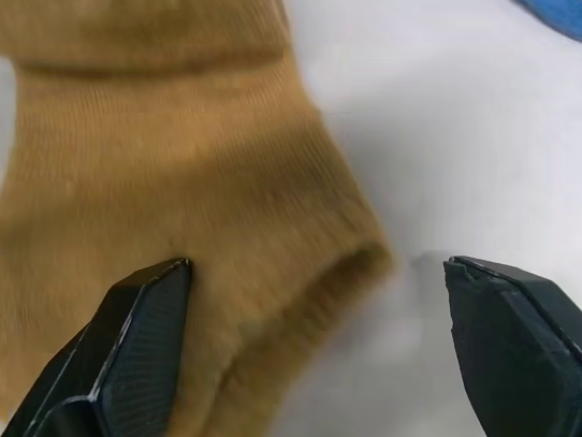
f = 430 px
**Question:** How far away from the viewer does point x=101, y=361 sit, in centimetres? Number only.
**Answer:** 6.1

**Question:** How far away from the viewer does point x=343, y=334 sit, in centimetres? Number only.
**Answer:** 10.2

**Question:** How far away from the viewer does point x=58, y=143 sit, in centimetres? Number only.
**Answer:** 10.9

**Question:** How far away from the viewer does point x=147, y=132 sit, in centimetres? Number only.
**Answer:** 11.0

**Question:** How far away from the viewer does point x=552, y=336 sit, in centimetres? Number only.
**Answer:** 6.5

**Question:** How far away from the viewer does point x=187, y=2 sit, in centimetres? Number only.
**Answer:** 10.7

